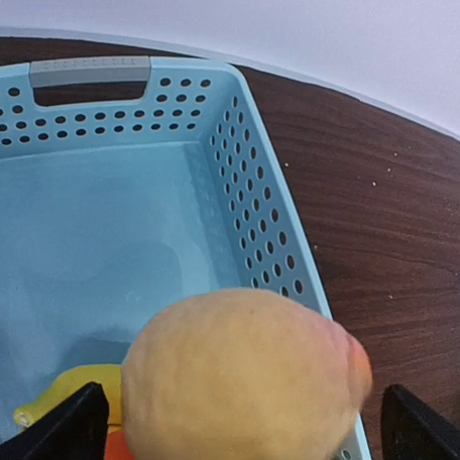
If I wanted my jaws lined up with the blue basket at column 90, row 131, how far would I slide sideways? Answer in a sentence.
To line the gripper up with the blue basket at column 90, row 131, it needs to move 12 cm to the left.
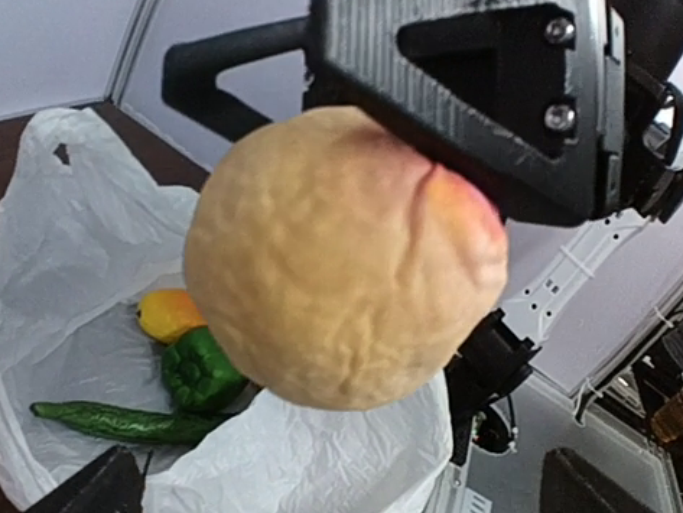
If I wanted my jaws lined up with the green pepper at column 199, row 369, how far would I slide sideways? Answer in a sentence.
To line the gripper up with the green pepper at column 199, row 369, it needs to move 12 cm to the left.
